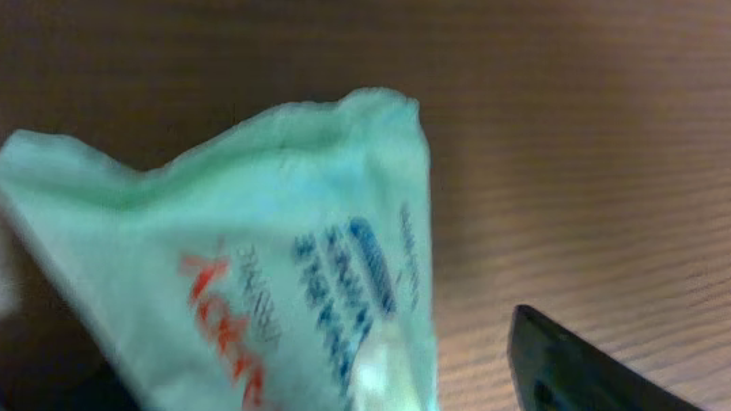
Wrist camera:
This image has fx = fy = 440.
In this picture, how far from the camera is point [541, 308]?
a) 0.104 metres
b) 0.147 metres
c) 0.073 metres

b)

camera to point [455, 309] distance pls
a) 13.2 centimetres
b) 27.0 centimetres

a)

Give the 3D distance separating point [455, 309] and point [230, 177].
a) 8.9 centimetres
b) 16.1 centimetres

a)

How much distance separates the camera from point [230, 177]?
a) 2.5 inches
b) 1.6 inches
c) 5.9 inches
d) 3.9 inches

a)

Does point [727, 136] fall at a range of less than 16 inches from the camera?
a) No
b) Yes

b)

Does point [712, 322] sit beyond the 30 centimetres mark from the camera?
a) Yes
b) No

b)

